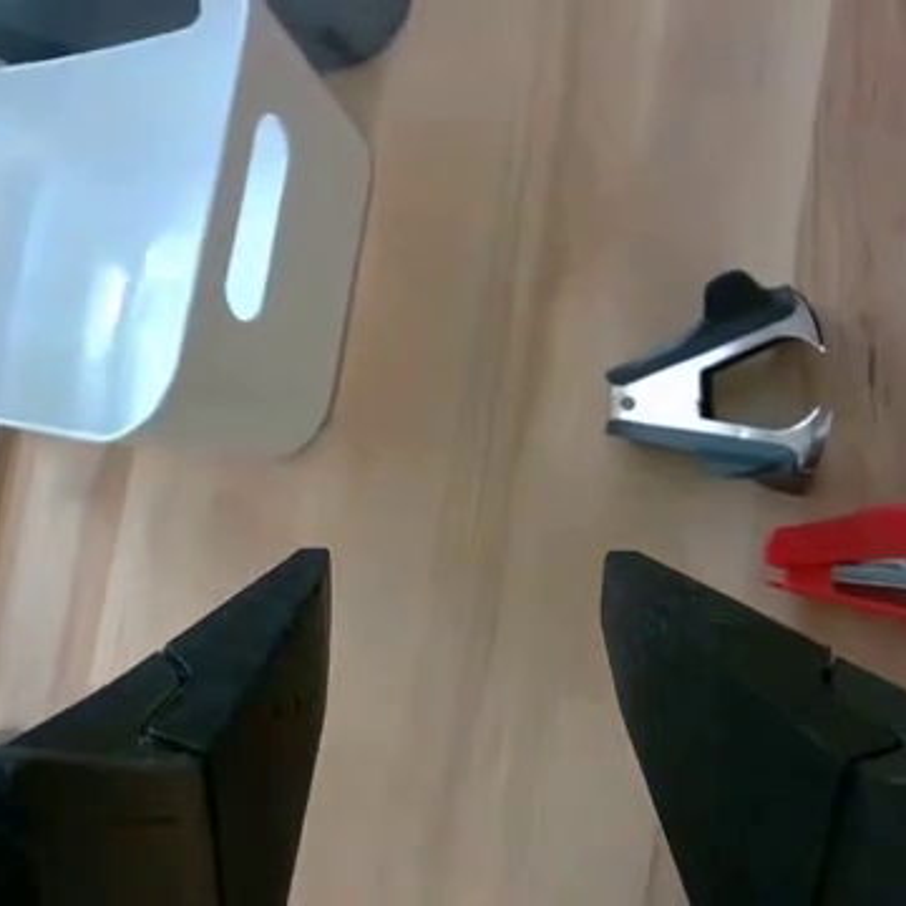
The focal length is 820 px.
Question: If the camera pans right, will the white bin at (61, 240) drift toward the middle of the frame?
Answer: No

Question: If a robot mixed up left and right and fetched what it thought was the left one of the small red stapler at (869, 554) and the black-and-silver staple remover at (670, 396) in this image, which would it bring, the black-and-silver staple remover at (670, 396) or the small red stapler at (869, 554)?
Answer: The small red stapler

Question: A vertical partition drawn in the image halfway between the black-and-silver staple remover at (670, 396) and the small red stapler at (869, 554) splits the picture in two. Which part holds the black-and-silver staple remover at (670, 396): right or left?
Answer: Left

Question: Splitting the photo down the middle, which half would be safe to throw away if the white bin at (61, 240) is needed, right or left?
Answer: Right

